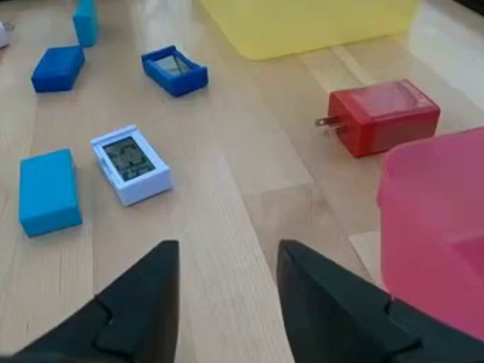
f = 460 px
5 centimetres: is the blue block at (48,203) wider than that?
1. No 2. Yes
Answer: 1
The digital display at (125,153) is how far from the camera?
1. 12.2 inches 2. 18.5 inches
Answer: 1
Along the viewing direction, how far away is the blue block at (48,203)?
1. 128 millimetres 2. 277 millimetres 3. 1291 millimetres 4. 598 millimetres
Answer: 2
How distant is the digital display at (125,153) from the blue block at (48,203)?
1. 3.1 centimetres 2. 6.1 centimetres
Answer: 2
